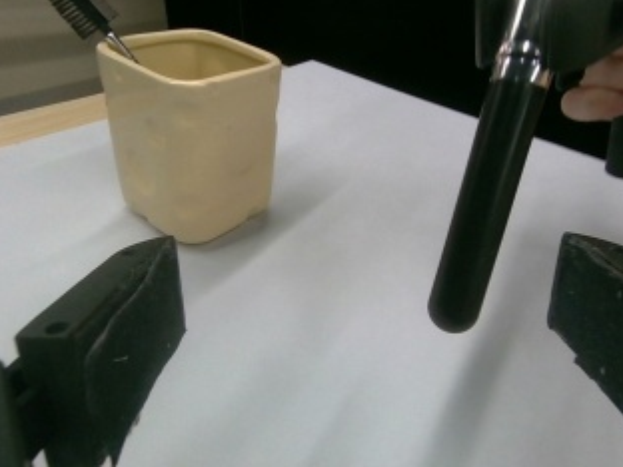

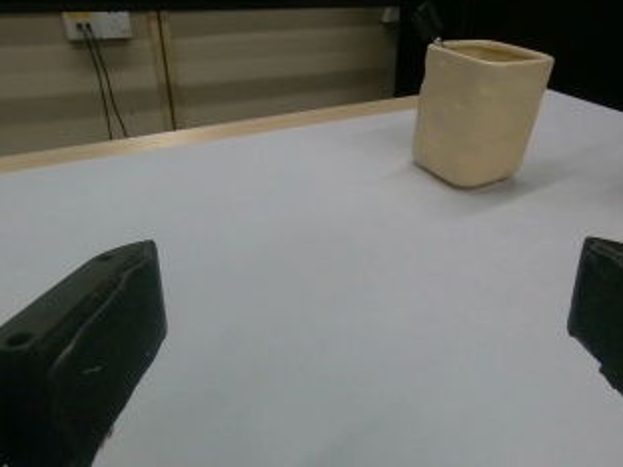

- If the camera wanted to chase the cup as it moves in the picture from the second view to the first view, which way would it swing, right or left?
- left
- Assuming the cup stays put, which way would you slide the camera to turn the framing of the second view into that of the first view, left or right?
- right
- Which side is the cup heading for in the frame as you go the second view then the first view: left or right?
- left
